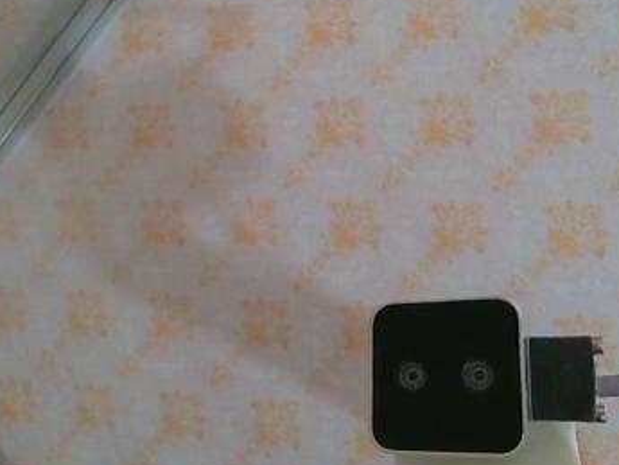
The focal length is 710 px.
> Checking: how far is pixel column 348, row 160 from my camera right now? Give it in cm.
64.3cm
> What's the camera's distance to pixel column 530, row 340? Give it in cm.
19.2cm
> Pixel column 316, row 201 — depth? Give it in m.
0.649m
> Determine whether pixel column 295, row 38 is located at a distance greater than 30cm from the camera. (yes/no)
yes
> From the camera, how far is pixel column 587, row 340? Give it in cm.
18.8cm
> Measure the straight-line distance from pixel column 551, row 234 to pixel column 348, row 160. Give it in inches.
7.3in
